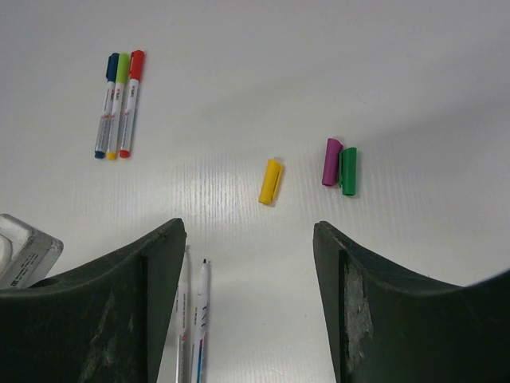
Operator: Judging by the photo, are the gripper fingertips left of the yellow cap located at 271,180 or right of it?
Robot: left
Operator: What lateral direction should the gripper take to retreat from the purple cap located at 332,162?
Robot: left
